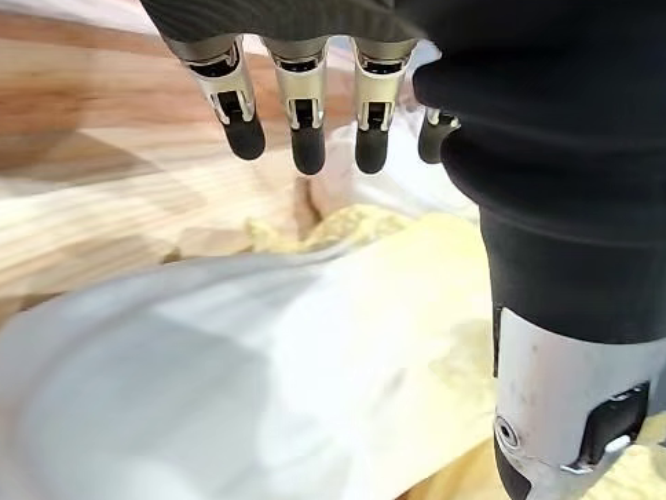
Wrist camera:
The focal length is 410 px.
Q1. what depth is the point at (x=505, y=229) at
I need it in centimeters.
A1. Roughly 7.0 centimeters from the viewpoint.

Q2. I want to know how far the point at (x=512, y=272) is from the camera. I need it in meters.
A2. Estimated at 0.074 meters.

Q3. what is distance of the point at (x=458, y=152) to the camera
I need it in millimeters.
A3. I'd estimate 67 millimeters.

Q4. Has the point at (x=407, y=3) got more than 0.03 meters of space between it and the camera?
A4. Yes

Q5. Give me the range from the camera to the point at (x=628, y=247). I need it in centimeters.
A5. About 5.9 centimeters.

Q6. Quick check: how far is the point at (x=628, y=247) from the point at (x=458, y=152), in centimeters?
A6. That's roughly 2.8 centimeters.

